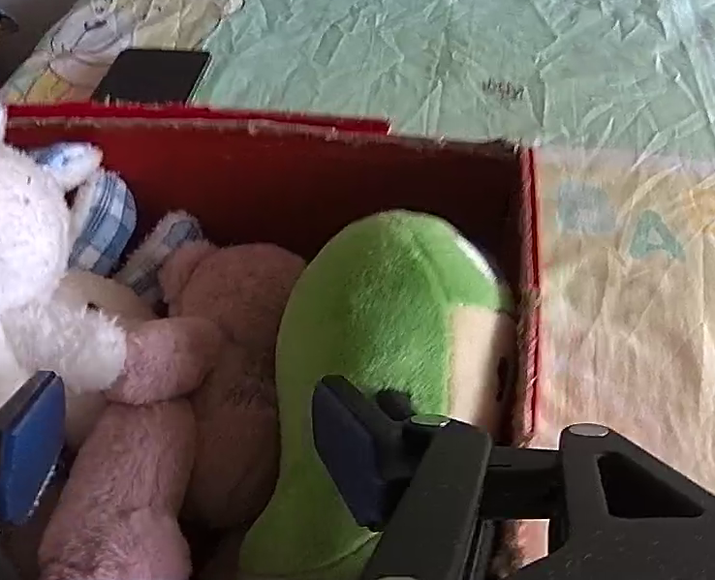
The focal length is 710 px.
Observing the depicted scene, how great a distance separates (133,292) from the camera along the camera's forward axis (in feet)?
0.865

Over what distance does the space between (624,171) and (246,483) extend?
320mm

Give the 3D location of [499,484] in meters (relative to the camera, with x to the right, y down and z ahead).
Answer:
(0.020, 0.027, 0.097)

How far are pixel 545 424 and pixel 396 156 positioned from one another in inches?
5.85

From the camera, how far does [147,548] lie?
0.175 metres

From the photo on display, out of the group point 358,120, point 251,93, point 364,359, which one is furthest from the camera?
point 251,93

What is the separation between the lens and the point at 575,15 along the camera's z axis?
53.7cm

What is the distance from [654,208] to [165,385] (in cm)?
31.7

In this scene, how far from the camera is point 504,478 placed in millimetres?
96

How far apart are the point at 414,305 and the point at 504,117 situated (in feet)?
0.988

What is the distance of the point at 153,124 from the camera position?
0.265m

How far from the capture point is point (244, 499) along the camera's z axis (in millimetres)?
211

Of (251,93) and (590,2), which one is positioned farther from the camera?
(590,2)

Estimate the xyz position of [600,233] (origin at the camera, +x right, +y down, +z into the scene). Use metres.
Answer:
(0.140, -0.029, 0.397)

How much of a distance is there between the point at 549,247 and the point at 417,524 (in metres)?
0.334

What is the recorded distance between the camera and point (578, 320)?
14.21 inches

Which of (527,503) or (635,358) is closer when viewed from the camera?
(527,503)

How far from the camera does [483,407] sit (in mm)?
195

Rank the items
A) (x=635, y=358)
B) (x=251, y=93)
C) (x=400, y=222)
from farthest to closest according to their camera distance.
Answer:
1. (x=251, y=93)
2. (x=635, y=358)
3. (x=400, y=222)

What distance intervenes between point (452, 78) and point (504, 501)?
1.413 feet

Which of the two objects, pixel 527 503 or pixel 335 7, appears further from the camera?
pixel 335 7

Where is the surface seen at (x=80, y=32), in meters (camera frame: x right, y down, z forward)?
(-0.225, -0.214, 0.542)

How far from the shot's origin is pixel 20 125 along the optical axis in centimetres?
26.8
